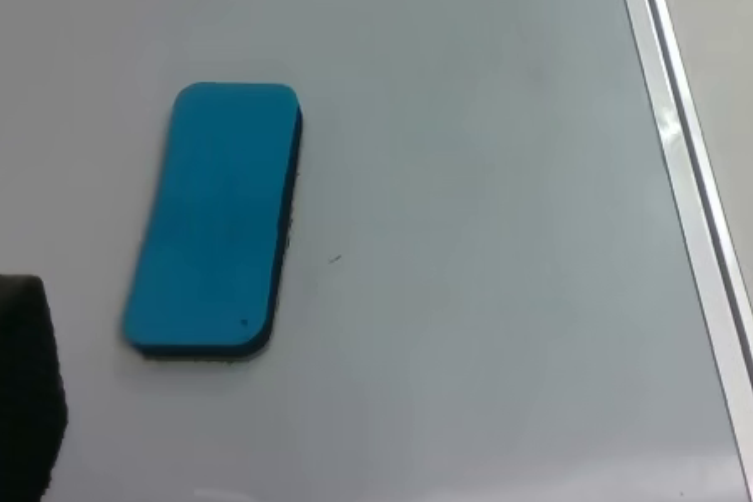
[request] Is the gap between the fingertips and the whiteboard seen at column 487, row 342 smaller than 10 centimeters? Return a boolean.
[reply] False
